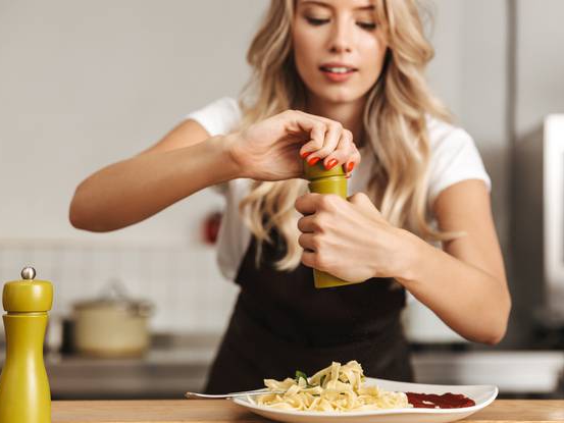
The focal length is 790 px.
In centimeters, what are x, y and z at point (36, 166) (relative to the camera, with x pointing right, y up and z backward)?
(-101, 18, -327)

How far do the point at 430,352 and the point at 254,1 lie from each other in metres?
1.60

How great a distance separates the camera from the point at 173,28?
10.8 ft

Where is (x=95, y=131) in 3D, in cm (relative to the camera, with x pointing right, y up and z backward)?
(-77, 33, -327)

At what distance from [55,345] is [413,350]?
1.32m

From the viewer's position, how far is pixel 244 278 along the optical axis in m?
1.68

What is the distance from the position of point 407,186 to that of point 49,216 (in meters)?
2.08

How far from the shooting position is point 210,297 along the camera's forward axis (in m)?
3.22

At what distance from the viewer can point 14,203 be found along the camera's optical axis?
10.7ft

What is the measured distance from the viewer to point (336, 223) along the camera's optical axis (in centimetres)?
110

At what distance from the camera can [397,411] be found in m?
0.92

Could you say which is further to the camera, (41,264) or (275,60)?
(41,264)

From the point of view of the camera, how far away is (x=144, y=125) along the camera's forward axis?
3.26m

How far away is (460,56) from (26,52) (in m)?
1.80

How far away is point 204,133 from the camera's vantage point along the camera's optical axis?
161 centimetres

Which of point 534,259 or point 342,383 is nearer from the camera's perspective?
point 342,383

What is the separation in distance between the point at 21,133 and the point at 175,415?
2427mm

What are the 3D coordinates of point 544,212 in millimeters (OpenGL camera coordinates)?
(945, -4, -2833)

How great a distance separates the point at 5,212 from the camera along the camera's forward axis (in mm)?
3261

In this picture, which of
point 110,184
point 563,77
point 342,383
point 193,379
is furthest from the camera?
point 563,77

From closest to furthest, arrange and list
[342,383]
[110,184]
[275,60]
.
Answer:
1. [342,383]
2. [110,184]
3. [275,60]

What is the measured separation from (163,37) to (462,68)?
49.4 inches

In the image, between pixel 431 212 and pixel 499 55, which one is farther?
pixel 499 55
